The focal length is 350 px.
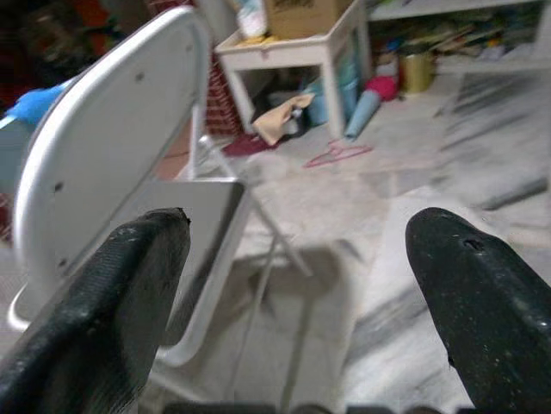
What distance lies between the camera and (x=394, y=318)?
0.833m

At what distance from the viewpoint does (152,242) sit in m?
0.072

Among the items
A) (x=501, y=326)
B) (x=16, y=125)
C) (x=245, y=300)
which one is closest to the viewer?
(x=501, y=326)

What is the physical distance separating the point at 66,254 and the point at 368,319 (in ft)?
2.291

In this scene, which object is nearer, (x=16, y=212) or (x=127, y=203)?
(x=16, y=212)

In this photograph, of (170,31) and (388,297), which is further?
(388,297)

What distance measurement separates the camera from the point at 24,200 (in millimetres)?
275

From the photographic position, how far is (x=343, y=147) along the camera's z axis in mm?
1339

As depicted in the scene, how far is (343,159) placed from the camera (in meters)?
1.284

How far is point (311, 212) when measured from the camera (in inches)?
45.02

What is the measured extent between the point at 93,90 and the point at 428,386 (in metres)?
0.782

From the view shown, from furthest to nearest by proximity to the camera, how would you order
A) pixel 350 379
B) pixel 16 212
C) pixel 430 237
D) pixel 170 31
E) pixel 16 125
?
pixel 350 379, pixel 16 125, pixel 170 31, pixel 16 212, pixel 430 237

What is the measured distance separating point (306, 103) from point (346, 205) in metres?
0.479

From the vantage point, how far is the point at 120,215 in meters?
0.452

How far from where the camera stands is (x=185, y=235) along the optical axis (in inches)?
3.87

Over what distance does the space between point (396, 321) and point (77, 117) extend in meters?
0.778

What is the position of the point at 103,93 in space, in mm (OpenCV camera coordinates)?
(-163, -105, 326)

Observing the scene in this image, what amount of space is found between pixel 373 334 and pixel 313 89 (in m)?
0.925

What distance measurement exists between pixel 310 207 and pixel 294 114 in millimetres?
429

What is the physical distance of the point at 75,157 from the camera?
0.312 meters

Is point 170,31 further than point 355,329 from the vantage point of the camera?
No

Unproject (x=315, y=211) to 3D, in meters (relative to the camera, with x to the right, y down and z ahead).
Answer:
(0.121, 0.017, 1.141)

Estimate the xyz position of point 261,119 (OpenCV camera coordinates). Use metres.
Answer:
(-0.069, -0.351, 1.418)
